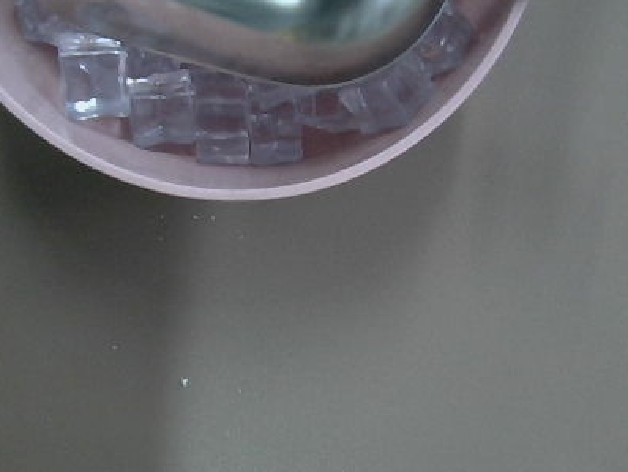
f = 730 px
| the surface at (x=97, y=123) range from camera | 26.3 centimetres |
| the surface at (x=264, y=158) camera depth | 28.0 centimetres |
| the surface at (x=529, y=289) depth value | 33.1 centimetres |
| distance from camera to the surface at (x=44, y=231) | 32.3 centimetres |
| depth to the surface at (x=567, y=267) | 33.1 centimetres |
